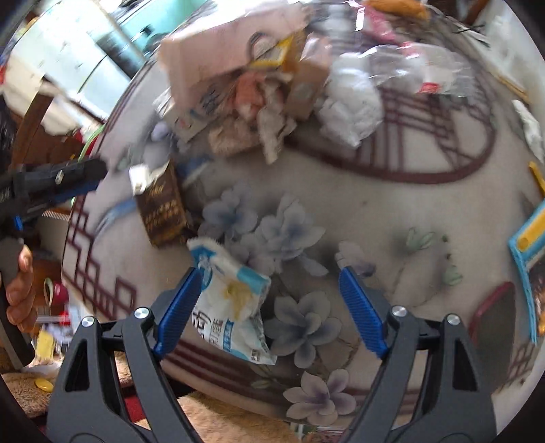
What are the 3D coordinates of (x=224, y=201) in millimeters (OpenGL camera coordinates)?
(-42, 11, -187)

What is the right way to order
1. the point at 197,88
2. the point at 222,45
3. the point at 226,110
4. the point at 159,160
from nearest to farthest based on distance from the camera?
the point at 222,45
the point at 197,88
the point at 226,110
the point at 159,160

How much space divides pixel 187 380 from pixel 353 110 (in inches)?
11.59

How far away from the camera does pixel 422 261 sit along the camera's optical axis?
140 millimetres

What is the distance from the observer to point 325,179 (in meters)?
0.173

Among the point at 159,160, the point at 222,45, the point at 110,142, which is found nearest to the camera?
the point at 222,45

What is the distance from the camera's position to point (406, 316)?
6.3 cm

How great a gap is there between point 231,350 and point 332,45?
367 mm

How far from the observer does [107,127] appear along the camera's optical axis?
0.275m

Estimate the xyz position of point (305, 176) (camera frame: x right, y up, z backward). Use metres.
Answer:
(0.029, 0.032, -0.177)

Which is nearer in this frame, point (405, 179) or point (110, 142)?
point (405, 179)

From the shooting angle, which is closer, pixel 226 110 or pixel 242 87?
pixel 242 87

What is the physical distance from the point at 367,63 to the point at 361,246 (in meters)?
0.191

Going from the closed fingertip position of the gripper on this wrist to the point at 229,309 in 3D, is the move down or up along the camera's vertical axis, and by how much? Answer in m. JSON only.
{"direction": "down", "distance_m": 0.041}

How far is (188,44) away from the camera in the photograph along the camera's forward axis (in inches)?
3.58

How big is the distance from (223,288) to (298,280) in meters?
0.061

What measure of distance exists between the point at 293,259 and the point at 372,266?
2.54 inches

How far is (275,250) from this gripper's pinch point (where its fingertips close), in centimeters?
3.9

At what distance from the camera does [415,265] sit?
0.141m

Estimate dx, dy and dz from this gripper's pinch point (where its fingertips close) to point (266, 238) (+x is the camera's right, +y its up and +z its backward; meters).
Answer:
(-0.005, 0.017, -0.042)

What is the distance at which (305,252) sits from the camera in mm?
163

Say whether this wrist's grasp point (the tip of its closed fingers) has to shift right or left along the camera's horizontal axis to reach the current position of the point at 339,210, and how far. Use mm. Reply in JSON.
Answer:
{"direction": "right", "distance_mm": 54}

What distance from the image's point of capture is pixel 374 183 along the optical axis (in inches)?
6.43

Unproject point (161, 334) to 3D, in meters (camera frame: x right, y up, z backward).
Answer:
(-0.041, -0.045, -0.061)

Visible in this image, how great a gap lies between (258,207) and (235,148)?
55 mm

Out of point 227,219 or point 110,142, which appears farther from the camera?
point 110,142

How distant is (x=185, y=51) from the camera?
0.308 ft
